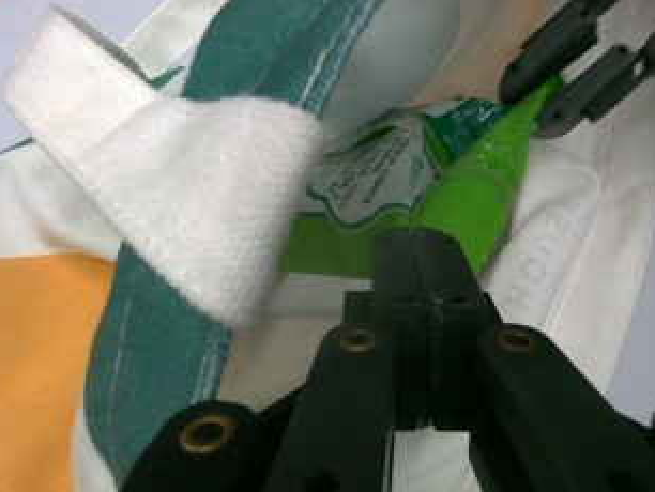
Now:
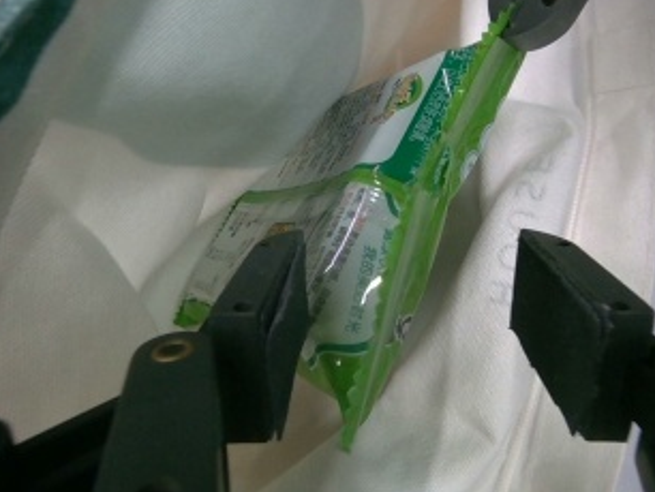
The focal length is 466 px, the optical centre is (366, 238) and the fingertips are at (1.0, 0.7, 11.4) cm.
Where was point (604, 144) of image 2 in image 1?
[609, 206]
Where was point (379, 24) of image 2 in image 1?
[451, 63]
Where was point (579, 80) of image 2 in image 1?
[599, 149]
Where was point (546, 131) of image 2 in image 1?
[578, 180]
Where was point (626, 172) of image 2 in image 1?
[623, 232]
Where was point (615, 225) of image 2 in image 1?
[607, 271]
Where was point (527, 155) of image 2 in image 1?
[559, 193]
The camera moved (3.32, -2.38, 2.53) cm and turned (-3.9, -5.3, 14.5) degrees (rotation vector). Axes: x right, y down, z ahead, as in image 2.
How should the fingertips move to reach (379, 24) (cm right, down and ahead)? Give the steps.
Match in image 1: (451, 63)
Lens distortion: small
With the camera's turn undone = (451, 63) rotated by (3.9, 5.3, -14.5) degrees = (446, 0)
Parallax in x = 446 - 379 = 67 px
Pixels from centre = 446 - 366 = 80 px
Depth = (focal length × move right - pixels from centre × move ahead) / parallax = (466 × 3.32 - 80 × 2.53) / 67 = (1547.12 - 202.4) / 67 = 1344.72 / 67 = 20.1 cm
Right of the camera = (x - centre x) × depth / focal length = (379 - 366) × 20.1 / 466 = 0.6 cm
Down from the camera = (y - centre y) × depth / focal length = (24 - 238) × 20.1 / 466 = -9.2 cm
Offset = (right, down, depth) - fingertips = (0.6, -9.2, 20.1) - (1.0, 0.7, 11.4) = (-0.4, -9.9, 8.7) cm
Would the fingertips close on that exact spot? no
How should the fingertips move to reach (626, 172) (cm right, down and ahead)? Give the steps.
Match in image 1: (623, 232)
Lens distortion: small
With the camera's turn undone = (623, 232) rotated by (3.9, 5.3, -14.5) degrees = (670, 125)
Parallax in y = 125 - 172 = -47 px
Pixels from centre = 125 - 238 = -113 px
Depth = (focal length × move down - pixels from centre × move ahead) / parallax = (466 × (-2.38) - (-113) × 2.53) / (-47) = (-1109.08 - (-285.89)) / (-47) = -823.19 / (-47) = 17.5 cm
Right of the camera = (x - centre x) × depth / focal length = (626 - 366) × 17.5 / 466 = 9.8 cm
Down from the camera = (y - centre y) × depth / focal length = (172 - 238) × 17.5 / 466 = -2.5 cm
Offset = (right, down, depth) - fingertips = (9.8, -2.5, 17.5) - (1.0, 0.7, 11.4) = (8.8, -3.2, 6.1) cm
Would the fingertips close on that exact spot? no
